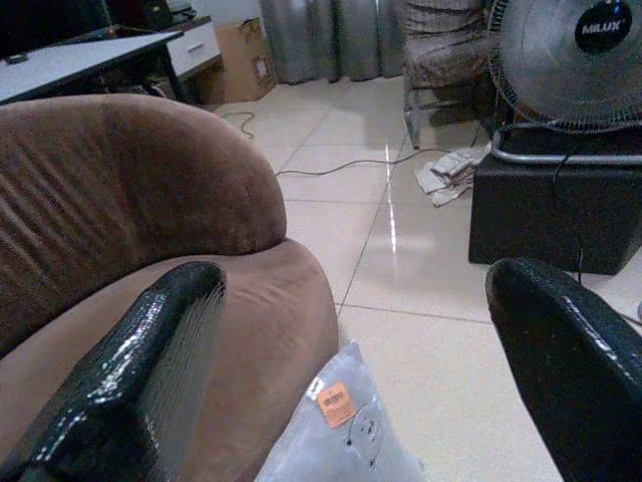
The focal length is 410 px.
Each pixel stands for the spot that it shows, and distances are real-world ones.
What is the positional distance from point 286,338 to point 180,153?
41.8 cm

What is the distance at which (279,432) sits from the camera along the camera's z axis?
1.841 ft

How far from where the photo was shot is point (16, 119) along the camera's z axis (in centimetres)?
77.4

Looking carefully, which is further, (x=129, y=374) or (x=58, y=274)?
(x=58, y=274)

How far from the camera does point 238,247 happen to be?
85.6 centimetres

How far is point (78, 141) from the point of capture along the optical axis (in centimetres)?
79.8

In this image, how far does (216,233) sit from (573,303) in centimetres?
82.2

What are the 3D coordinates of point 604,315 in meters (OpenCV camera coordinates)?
(0.048, 0.013, 0.069)

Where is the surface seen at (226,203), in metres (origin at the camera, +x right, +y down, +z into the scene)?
(-0.191, -0.074, 0.807)

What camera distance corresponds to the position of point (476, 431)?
2.830ft

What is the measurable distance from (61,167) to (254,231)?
386mm

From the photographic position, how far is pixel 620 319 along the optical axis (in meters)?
0.069

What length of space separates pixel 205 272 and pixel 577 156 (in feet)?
3.839

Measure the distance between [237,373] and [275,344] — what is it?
0.073 metres

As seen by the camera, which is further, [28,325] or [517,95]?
[517,95]

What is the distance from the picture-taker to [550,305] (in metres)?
0.076

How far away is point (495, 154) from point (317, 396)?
2.869ft

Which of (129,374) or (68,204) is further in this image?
(68,204)

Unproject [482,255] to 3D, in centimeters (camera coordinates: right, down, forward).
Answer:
(48.7, 4.5, 125.4)

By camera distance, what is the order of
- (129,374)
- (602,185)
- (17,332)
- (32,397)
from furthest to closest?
1. (602,185)
2. (17,332)
3. (32,397)
4. (129,374)

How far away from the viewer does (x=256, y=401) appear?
1.889 ft

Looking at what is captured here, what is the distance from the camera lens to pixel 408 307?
45.94 inches

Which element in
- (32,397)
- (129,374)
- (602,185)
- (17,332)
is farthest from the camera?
(602,185)
